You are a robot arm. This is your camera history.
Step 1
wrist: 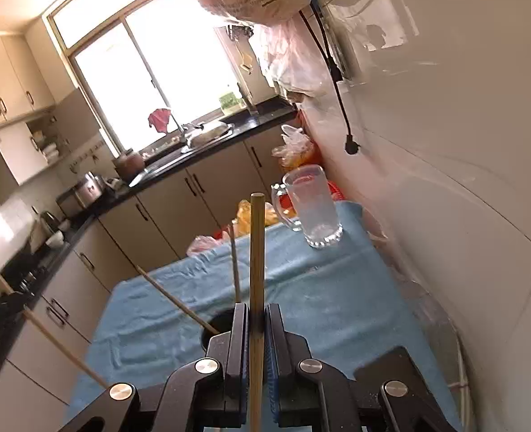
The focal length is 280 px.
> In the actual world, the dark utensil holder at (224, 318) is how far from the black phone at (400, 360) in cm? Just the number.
24.7
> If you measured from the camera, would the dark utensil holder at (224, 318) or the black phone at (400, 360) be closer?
black phone
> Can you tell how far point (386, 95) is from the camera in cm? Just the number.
41.7
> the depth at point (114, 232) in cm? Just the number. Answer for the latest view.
165.8
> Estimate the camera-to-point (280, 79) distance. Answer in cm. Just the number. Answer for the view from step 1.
64.7
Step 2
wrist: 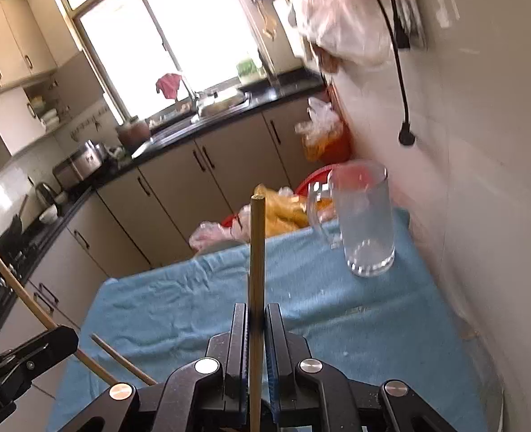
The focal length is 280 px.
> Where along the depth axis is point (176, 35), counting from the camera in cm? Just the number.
150.9
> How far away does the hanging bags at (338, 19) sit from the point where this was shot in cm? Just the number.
41.1
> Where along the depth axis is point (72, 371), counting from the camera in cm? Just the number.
39.5
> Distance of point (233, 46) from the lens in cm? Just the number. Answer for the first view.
163.5
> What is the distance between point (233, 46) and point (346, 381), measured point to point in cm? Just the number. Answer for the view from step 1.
199.7
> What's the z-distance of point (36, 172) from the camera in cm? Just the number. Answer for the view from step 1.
138.4
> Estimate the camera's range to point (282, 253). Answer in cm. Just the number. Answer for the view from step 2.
48.9
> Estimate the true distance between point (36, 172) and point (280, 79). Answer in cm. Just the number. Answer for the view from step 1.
174.8
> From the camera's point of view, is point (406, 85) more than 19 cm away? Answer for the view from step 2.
yes
